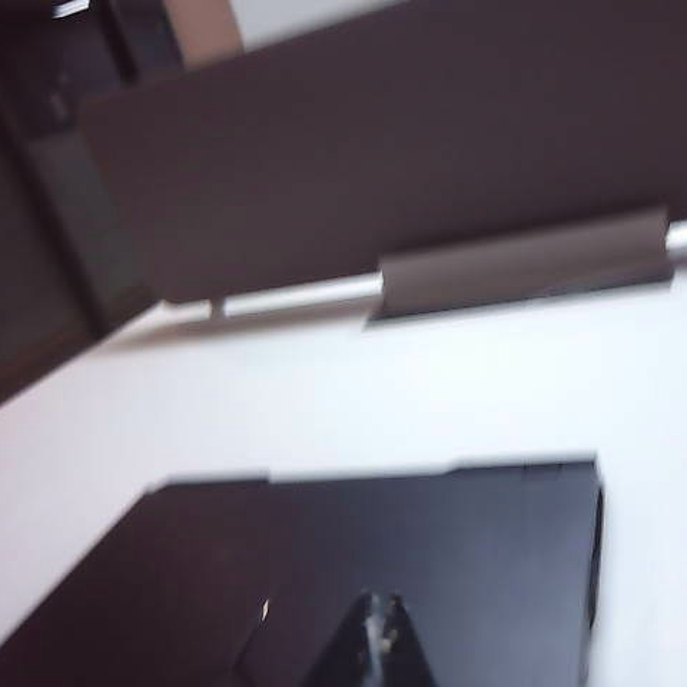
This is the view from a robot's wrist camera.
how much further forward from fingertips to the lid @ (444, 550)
Looks like 202 mm.
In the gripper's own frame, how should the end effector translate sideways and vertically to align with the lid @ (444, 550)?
Shift 9 mm right and 225 mm down.
